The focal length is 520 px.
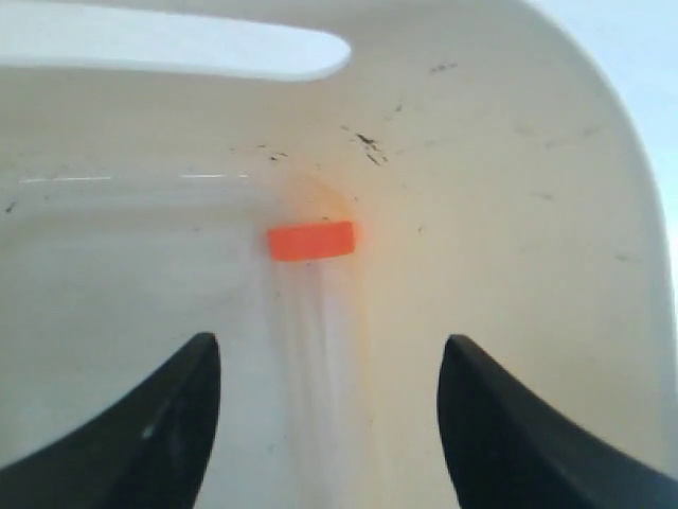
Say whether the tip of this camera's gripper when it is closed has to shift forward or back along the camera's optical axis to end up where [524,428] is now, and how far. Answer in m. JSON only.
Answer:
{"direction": "back", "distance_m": 0.040}

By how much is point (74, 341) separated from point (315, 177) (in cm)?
10.9

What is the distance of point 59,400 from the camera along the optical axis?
0.606ft

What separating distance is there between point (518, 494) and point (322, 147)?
0.496 ft

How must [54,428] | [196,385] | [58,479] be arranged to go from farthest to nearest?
1. [54,428]
2. [196,385]
3. [58,479]

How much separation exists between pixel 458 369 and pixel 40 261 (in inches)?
5.90

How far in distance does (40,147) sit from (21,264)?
0.133 ft

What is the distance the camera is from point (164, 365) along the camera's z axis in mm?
98

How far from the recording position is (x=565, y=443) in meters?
0.077

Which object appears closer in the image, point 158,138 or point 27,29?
point 27,29

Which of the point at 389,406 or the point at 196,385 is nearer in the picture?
the point at 196,385

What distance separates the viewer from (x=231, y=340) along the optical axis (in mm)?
207

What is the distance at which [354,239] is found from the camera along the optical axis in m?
0.227

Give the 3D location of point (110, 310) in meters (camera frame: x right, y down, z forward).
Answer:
(-0.083, 0.029, 0.191)

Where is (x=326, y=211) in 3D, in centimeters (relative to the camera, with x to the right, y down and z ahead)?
(-0.5, -0.8, 22.1)

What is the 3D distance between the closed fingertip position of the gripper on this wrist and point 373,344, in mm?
111

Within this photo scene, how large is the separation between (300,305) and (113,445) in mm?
146

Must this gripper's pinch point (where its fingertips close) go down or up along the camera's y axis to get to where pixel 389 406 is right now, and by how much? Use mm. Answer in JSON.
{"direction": "down", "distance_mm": 45}

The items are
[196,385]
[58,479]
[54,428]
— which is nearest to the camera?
[58,479]

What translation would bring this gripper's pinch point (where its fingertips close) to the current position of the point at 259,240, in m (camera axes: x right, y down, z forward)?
(-0.031, -0.028, 0.092)

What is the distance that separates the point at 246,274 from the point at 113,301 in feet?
0.161

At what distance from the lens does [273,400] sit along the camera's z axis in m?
0.213

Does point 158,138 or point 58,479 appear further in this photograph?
point 158,138

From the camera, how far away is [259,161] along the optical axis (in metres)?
0.211

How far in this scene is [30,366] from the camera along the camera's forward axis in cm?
18.2

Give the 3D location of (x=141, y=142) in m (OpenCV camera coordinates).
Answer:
(-0.072, -0.033, 0.193)

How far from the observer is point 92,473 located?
2.56 inches
